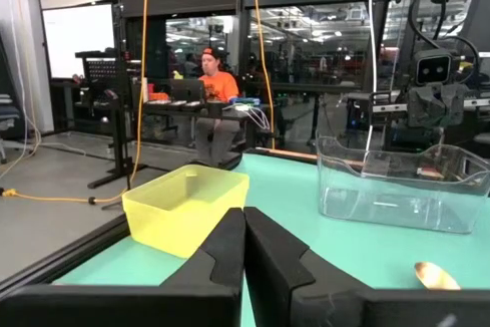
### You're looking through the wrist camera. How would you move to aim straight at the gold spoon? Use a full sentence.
To center the gold spoon on the tool axis, the gripper moves 23.2 cm right and 17.9 cm down.

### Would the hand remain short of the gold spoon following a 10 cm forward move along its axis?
yes

